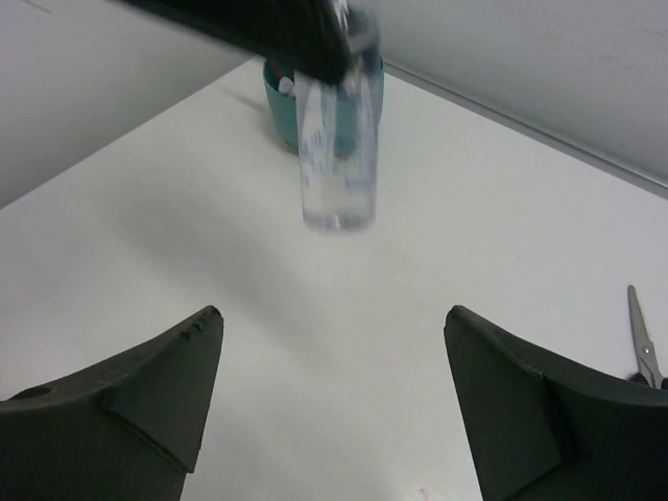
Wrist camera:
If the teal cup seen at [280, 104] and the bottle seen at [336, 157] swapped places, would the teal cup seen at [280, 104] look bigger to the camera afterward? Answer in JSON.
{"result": "yes"}
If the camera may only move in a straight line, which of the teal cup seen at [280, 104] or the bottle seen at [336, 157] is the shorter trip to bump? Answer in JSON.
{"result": "the bottle"}
